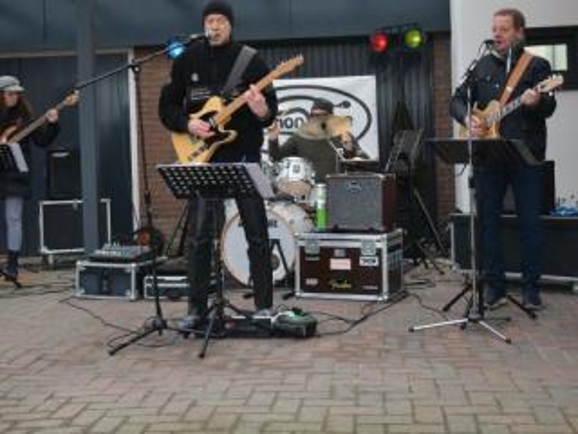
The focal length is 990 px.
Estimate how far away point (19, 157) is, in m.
8.789
